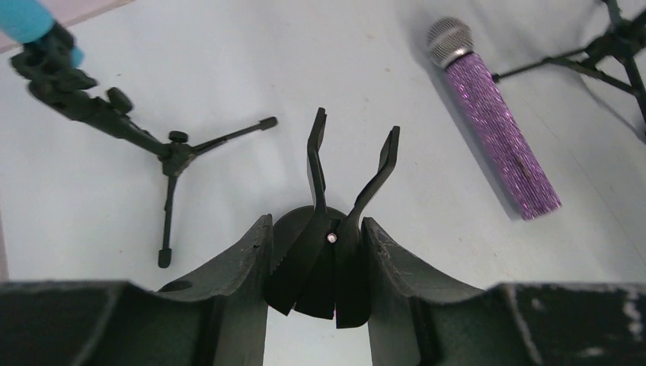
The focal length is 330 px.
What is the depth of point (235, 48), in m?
0.433
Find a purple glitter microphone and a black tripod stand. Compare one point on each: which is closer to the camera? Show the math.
Purple glitter microphone: at (449, 41), depth ≈ 35.7 cm
Black tripod stand: at (59, 81), depth ≈ 22.0 cm
Compare the depths: 22.0 < 35.7
Answer: black tripod stand
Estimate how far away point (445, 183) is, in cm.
36.9
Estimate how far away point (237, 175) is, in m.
0.395
